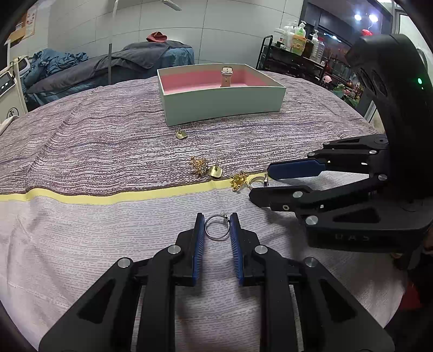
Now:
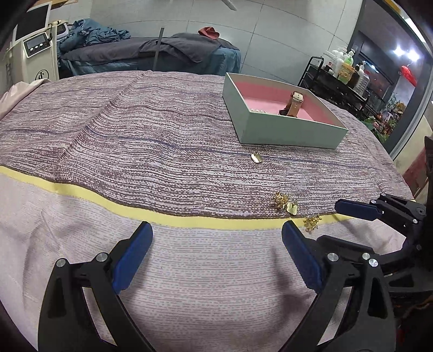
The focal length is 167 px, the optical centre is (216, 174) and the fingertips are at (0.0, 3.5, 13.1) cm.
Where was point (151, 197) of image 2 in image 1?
[88, 185]
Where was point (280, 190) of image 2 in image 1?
[202, 157]
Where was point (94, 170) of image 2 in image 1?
[50, 176]
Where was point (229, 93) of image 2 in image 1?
[158, 87]
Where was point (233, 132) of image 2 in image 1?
[163, 119]
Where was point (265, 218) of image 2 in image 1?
[184, 185]
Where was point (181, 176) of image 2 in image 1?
[112, 165]
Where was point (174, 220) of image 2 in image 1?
[104, 200]
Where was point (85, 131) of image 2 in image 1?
[44, 149]
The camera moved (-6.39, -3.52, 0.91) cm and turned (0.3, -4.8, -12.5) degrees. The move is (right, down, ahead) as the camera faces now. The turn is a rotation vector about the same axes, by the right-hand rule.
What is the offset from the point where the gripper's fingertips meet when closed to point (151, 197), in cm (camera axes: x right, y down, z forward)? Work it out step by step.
Match in image 1: (88, 185)
Lens distortion: too large to triangulate
Depth by eye: about 13.5 cm
Right of the camera: about -5.5 cm
Down from the camera: about 1.9 cm
Offset = (right, down, depth) - fingertips = (-5.5, 1.9, 13.5) - (0.0, 3.5, 13.1) = (-5.5, -1.6, 0.4) cm
Would closing now pinch that exact spot? no
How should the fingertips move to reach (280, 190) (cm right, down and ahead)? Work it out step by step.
Match in image 1: (202, 157)
Lens distortion: small
Corrected for the turn = (202, 157) rotated by (-0.3, 4.8, 12.5) degrees = (220, 157)
Parallax in x = 220 - 280 = -60 px
Pixels from centre = 220 - 216 = 4 px
Depth = (focal length * move right - pixels from centre * move ahead) / parallax = (167 * (-6.39) - 4 * 0.91) / (-60) = (-1067.13 - 3.64) / (-60) = -1070.77 / (-60) = 17.8 cm
Right of the camera: about 7.3 cm
Down from the camera: about 1.8 cm
Offset = (right, down, depth) - fingertips = (7.3, 1.8, 17.8) - (0.0, 3.5, 13.1) = (7.3, -1.7, 4.7) cm
Would closing now pinch that exact spot? no
